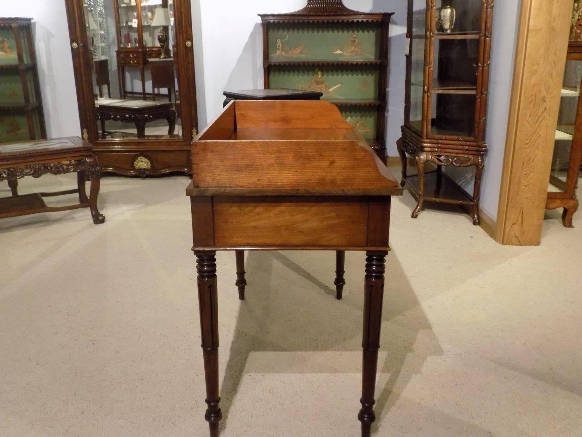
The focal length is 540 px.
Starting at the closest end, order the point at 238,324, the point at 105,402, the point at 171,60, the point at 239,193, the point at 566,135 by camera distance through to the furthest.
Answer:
1. the point at 239,193
2. the point at 105,402
3. the point at 238,324
4. the point at 566,135
5. the point at 171,60

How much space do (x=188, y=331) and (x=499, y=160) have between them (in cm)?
215

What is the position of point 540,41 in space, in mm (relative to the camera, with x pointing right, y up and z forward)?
(1337, 947, 2876)

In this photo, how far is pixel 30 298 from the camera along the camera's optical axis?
2.55 meters

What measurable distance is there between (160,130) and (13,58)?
1.49m

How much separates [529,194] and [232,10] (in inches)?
124

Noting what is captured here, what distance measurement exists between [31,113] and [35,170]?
1.93 m

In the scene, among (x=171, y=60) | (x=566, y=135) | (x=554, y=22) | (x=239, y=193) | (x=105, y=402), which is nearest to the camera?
(x=239, y=193)

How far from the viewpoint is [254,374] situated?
76.4 inches

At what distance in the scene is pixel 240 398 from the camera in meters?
1.81

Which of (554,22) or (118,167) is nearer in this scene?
(554,22)

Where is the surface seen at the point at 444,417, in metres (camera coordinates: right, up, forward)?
(0.49, -0.63, 1.71)

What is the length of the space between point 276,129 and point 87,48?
3.01m

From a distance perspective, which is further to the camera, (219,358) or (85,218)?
(85,218)

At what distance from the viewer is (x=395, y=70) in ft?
16.3

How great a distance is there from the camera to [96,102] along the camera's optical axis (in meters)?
4.55

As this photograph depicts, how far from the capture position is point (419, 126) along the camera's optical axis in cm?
376

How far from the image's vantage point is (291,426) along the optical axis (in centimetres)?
167

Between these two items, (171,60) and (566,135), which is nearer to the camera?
(566,135)

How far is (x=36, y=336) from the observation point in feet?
7.25

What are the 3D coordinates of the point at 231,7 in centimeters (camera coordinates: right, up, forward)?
(-54, 191, 486)

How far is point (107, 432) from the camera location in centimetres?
165

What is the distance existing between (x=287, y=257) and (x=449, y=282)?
886 mm
